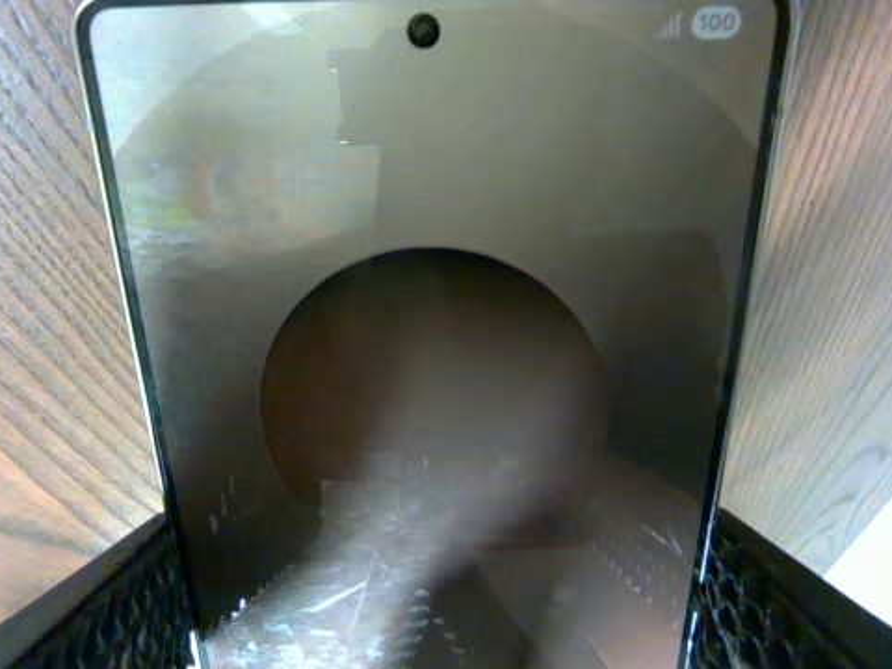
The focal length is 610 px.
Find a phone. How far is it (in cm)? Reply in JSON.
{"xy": [435, 186], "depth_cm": 7.3}
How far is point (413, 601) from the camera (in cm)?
9.3
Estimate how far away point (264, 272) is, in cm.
7.8
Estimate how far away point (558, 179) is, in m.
0.071
